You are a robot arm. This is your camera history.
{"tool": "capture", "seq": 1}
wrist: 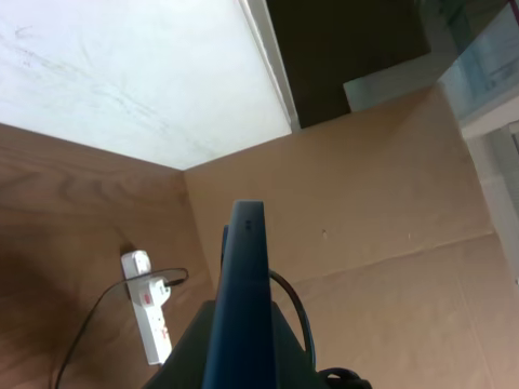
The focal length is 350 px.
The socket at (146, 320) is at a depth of 62.3 centimetres.
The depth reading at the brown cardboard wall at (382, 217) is 95.0 centimetres.
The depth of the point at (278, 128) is 91.5 centimetres.
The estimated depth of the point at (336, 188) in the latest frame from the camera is 97.7 centimetres.
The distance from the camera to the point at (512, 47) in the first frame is 270.1 centimetres.
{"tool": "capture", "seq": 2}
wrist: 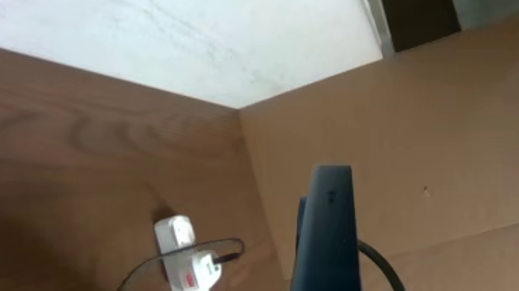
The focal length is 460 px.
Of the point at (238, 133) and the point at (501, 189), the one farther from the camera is the point at (238, 133).
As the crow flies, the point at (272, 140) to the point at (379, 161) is 24.8 centimetres.
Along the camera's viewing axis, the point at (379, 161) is 95.4 centimetres out.
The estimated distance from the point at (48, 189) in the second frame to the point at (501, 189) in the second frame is 78.3 centimetres.
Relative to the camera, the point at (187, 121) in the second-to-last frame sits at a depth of 65.8 centimetres.
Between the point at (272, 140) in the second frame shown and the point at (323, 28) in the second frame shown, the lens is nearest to the point at (323, 28) in the second frame shown.
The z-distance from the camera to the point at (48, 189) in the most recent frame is 51.1 centimetres.
